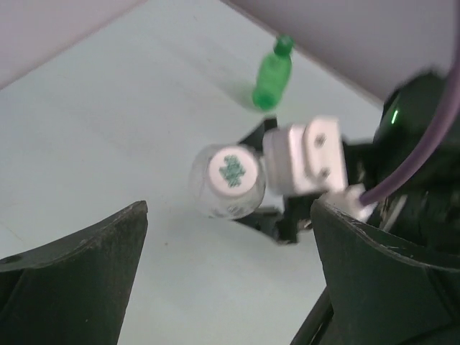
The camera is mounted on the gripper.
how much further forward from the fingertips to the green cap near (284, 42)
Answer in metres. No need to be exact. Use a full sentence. The green cap near (284, 42) lies ahead of the gripper tips, along the gripper axis, by 0.37 meters.
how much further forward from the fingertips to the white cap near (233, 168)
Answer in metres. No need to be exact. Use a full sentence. The white cap near (233, 168) lies ahead of the gripper tips, along the gripper axis, by 0.03 meters.
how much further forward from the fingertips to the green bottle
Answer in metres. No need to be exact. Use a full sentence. The green bottle lies ahead of the gripper tips, along the gripper axis, by 0.38 meters.
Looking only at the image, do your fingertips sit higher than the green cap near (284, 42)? No.
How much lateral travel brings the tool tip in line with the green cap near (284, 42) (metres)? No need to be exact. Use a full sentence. Lining my fingers up with the green cap near (284, 42) takes a sideways move of 0.09 meters right.
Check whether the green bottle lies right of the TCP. yes
